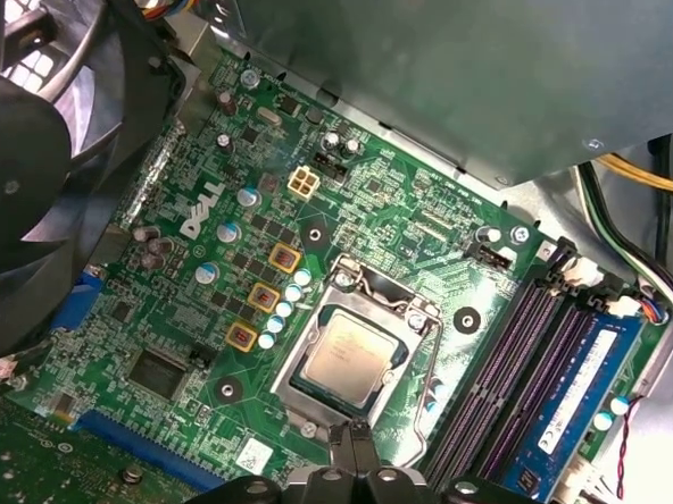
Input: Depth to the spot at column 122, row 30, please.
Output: About 107 millimetres.
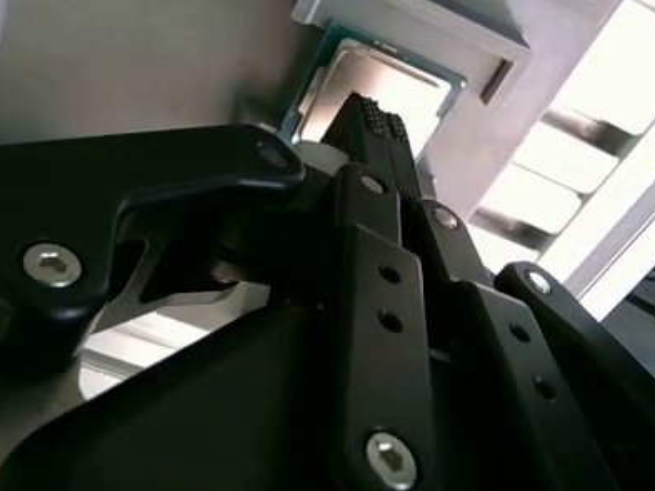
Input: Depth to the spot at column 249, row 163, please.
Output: About 108 millimetres.
